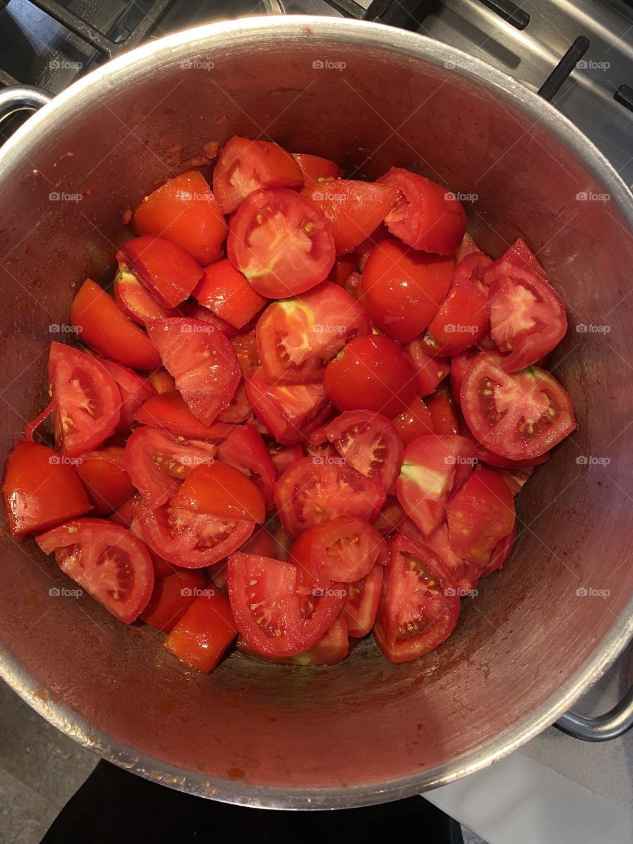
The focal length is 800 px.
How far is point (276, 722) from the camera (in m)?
0.399
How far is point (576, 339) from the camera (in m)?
0.419
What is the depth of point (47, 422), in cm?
43.0
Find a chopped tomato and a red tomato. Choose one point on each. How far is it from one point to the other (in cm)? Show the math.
Chopped tomato: pixel (104, 564), depth ≈ 40.4 cm
Red tomato: pixel (415, 602), depth ≈ 41.7 cm
Offset in the image plane ≈ 16.0 cm
Depth offset = 41.7 − 40.4 = 1.3 cm
Distance = √(offset in the image plane² + depth offset²) = √(16.0² + 1.3²) = 16.1 cm
